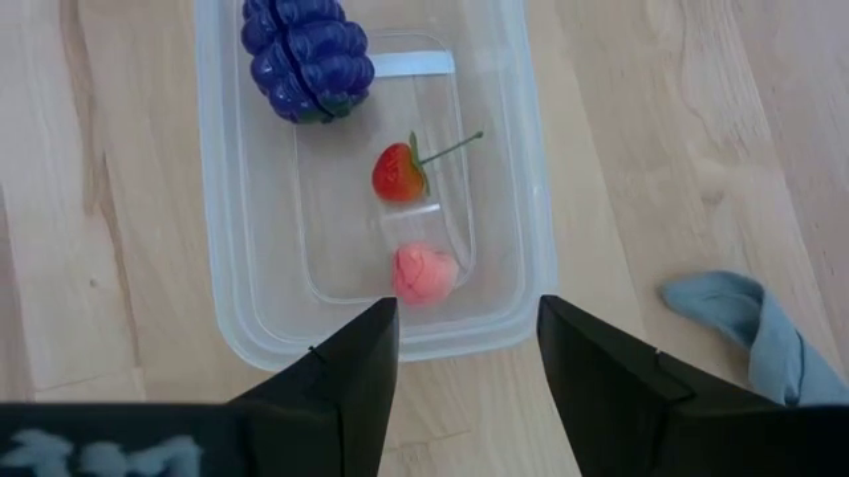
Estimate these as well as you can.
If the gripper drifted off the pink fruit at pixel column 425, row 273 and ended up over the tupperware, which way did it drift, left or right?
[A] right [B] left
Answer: B
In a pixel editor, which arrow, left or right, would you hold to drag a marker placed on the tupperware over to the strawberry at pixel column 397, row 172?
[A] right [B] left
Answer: A
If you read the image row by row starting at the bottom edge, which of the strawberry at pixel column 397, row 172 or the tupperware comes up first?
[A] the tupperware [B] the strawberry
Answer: A
